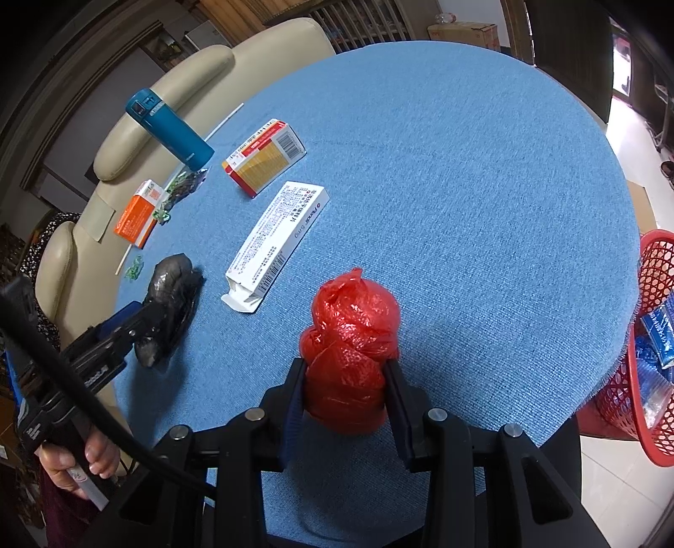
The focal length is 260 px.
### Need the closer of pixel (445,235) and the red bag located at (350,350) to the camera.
red bag located at (350,350)

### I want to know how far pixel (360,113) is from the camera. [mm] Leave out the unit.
254

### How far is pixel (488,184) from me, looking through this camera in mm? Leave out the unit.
151

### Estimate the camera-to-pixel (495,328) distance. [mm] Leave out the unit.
119

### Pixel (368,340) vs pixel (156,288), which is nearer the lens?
pixel (368,340)

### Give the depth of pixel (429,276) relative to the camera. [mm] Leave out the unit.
147

